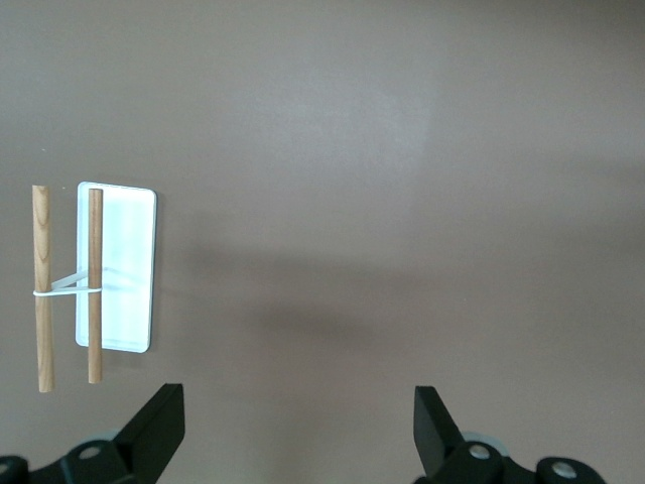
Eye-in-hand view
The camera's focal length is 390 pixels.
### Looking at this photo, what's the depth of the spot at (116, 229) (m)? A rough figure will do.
0.53

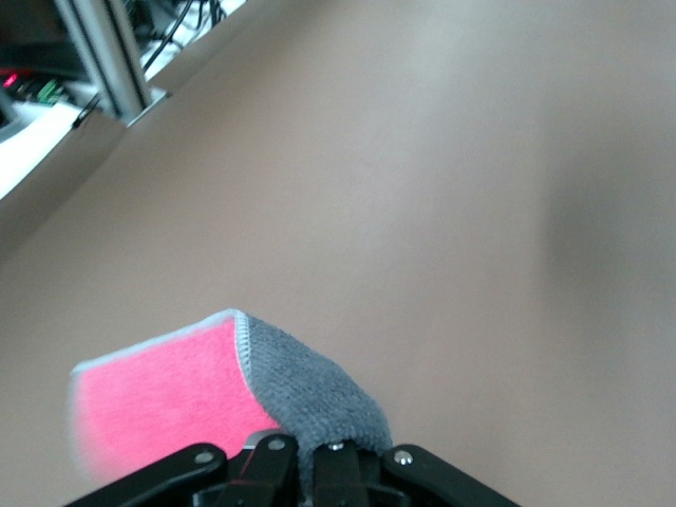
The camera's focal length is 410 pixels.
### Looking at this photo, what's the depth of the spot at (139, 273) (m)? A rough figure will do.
0.33

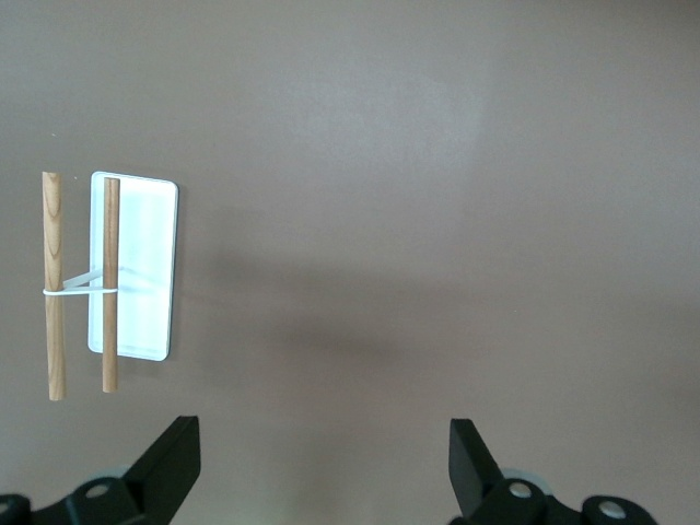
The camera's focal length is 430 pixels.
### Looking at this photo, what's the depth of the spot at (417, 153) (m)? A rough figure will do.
0.51

